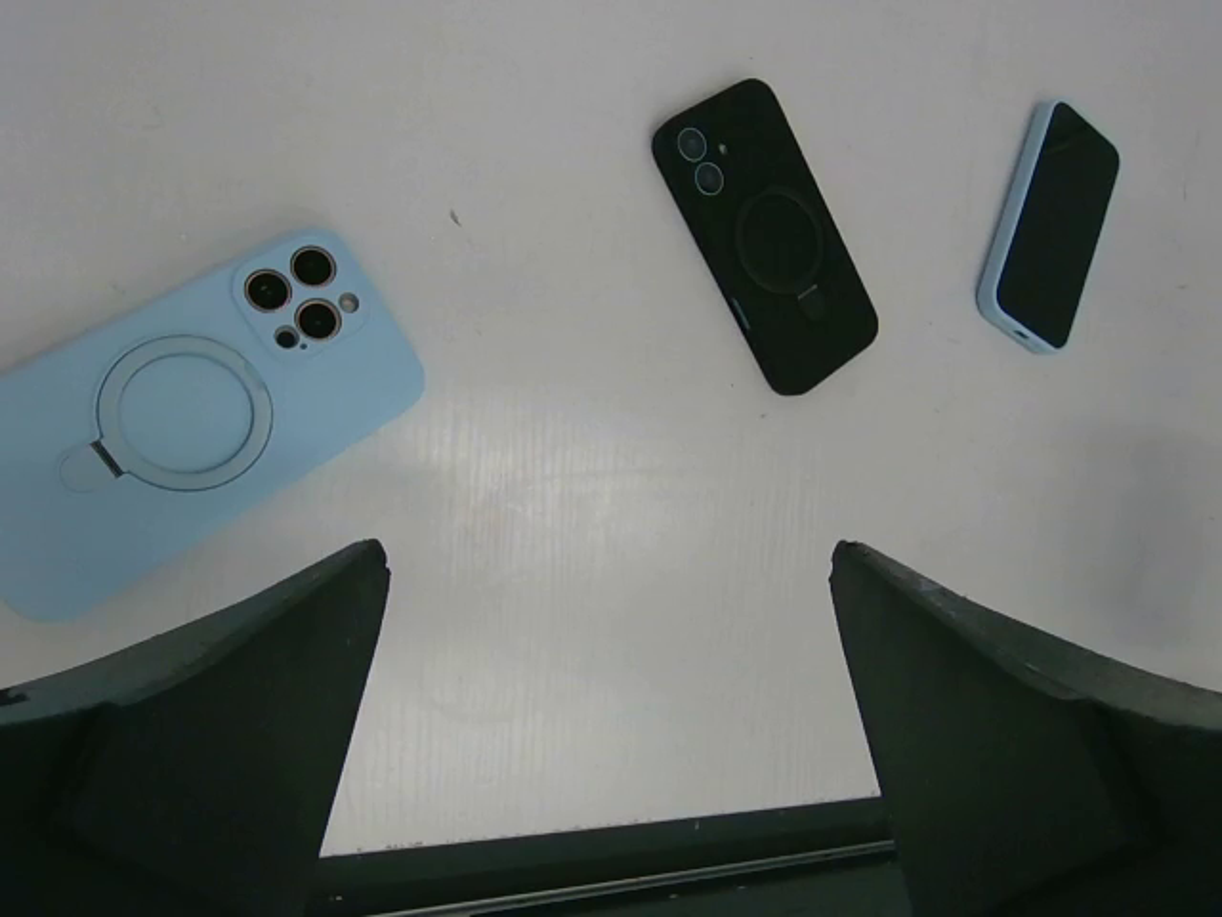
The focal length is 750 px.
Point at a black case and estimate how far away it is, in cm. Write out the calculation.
Pixel: (764, 234)
Opposite edges: (703, 104), (835, 369)
Size in the image = sqrt((835 - 703)^2 + (369 - 104)^2) = 296 px
Real size: about 14.6 cm
Depth = focal length * real size / size in the image = 750 * 14.6 / 296 = 37.0 cm
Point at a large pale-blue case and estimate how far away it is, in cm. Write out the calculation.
Pixel: (182, 440)
Opposite edges: (114, 324), (233, 515)
Size in the image = sqrt((233 - 114)^2 + (515 - 324)^2) = 225 px
Real size: about 7.8 cm
Depth = focal length * real size / size in the image = 750 * 7.8 / 225 = 26.0 cm
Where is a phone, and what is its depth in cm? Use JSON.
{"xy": [1054, 218], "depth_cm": 45.3}
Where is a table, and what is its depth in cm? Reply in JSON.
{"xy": [575, 480], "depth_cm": 34.0}
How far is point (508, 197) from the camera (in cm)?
32.4
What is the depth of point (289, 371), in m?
0.281
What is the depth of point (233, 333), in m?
0.273
